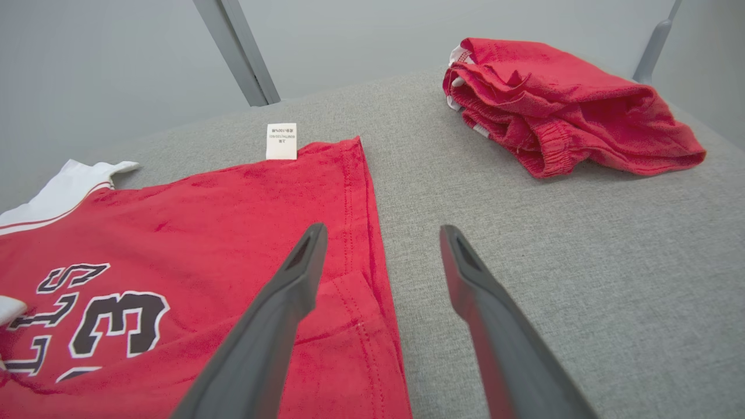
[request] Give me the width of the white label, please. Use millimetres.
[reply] About 25mm, judging by the image.
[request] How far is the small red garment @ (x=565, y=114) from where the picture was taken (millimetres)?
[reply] Approximately 191mm.
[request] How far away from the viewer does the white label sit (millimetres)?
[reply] I'd say 247mm.
